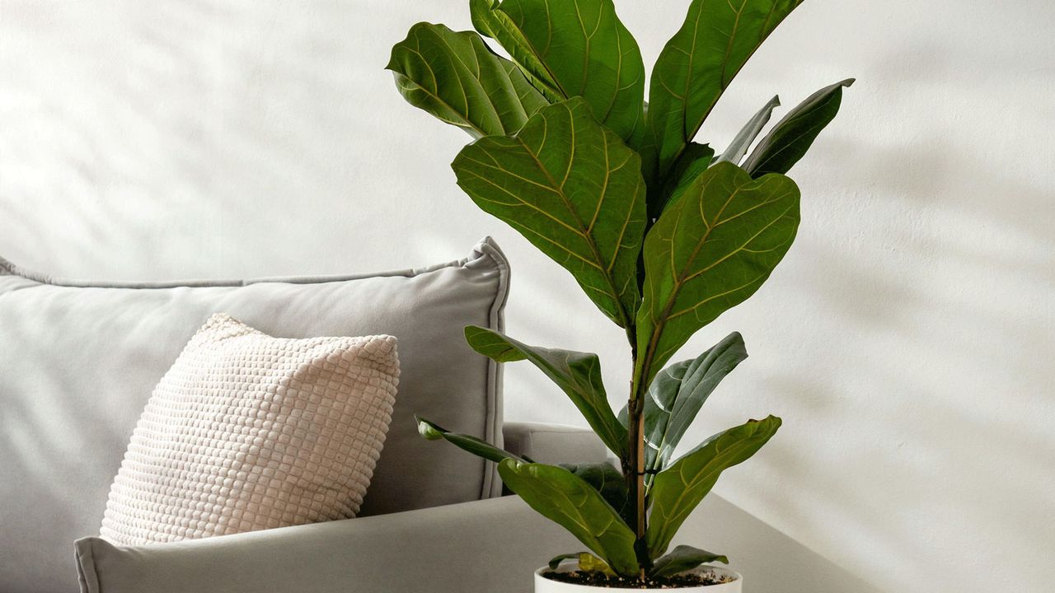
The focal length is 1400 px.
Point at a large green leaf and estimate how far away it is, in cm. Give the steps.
Position in the image: (568, 198)
Opposite edges: (515, 136), (637, 301)
Apparent size = √((637 − 515)² + (301 − 136)²) = 205 px
Actual size ≈ 21.0 cm
Depth = focal length × actual size ÷ apparent size = 1400 × 21.0 ÷ 205 = 143.4 cm
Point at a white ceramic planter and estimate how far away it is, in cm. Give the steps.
Position in the image: (583, 589)
Opposite edges: (535, 582), (742, 582)
Apparent size = 742 − 535 = 207 px
Actual size ≈ 22.4 cm
Depth = focal length × actual size ÷ apparent size = 1400 × 22.4 ÷ 207 = 151.5 cm
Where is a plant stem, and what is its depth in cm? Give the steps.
Position in the image: (637, 469)
Opposite edges: (635, 352), (641, 578)
Apparent size = √((641 − 635)² + (578 − 352)²) = 226 px
Actual size ≈ 25.4 cm
Depth = focal length × actual size ÷ apparent size = 1400 × 25.4 ÷ 226 = 157.3 cm
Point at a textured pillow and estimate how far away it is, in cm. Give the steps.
Position in the image: (255, 435)
Opposite edges: (106, 506), (398, 367)
Apparent size = √((398 − 106)² + (506 − 367)²) = 323 px
Actual size ≈ 41.5 cm
Depth = focal length × actual size ÷ apparent size = 1400 × 41.5 ÷ 323 = 179.9 cm
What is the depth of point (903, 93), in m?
1.87
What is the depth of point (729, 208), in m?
1.40
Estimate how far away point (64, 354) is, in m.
2.22
